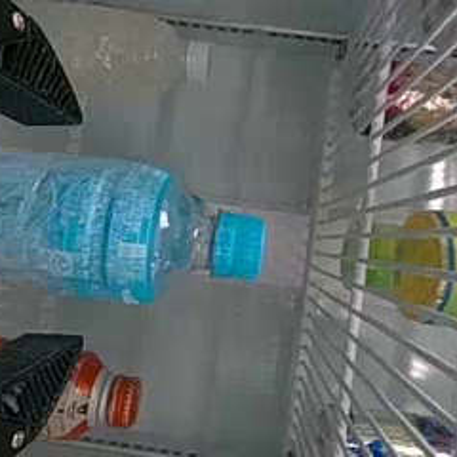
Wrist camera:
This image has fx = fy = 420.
For grasp planning: is the width of the blue cap at x=238, y=256 less than 5 centimetres? Yes or no? Yes
Find the blue cap at x=238, y=256 in the image. Is the blue-wrapped bottle at x=80, y=223 to the right or left of it? Left
